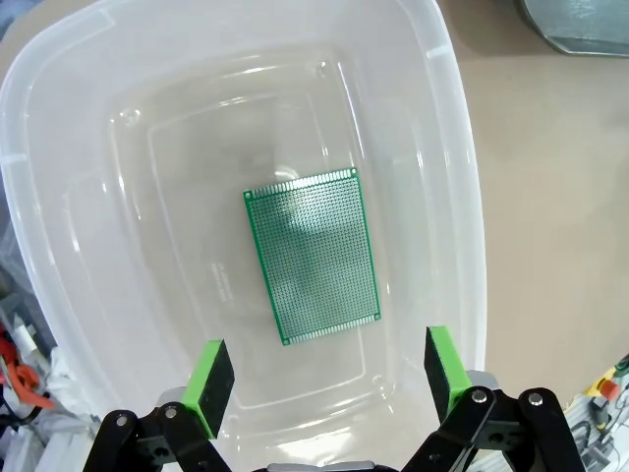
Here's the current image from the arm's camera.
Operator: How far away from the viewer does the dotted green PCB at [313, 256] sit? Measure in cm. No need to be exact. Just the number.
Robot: 25
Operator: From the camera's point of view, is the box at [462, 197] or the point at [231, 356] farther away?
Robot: point at [231, 356]
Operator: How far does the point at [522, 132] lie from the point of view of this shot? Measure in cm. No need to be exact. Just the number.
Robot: 27
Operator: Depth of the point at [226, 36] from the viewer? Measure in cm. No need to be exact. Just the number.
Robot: 18
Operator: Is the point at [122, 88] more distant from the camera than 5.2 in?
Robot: Yes
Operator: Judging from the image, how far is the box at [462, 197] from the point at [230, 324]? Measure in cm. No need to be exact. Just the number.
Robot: 18
